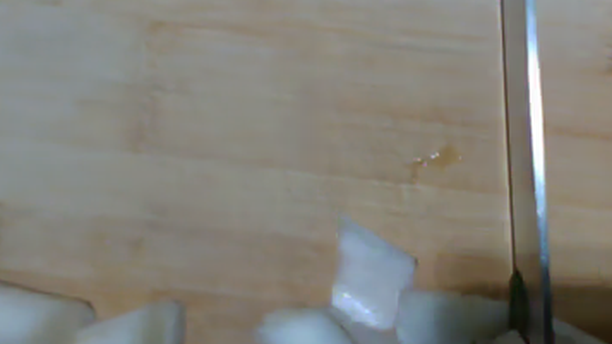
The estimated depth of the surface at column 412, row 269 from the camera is 228 millimeters.
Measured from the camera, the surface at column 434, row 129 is 227 millimeters away.
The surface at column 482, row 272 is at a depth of 225 millimeters.
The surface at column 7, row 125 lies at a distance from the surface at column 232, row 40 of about 73 millimeters.
